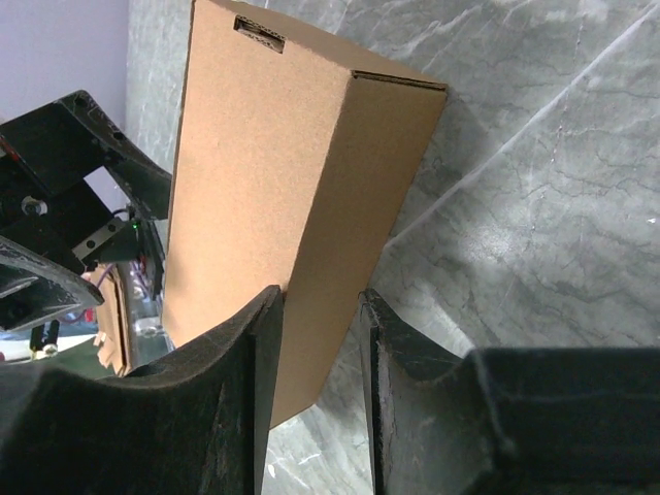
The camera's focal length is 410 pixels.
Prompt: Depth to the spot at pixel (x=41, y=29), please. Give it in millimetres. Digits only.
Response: 619

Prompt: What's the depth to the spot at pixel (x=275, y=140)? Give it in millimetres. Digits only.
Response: 134

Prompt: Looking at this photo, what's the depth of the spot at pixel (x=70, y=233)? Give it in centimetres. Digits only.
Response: 28.5

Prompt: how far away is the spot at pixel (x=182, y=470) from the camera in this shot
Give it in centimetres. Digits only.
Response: 5.5

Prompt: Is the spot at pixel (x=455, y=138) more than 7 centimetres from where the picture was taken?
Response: yes

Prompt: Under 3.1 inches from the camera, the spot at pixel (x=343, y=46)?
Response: no

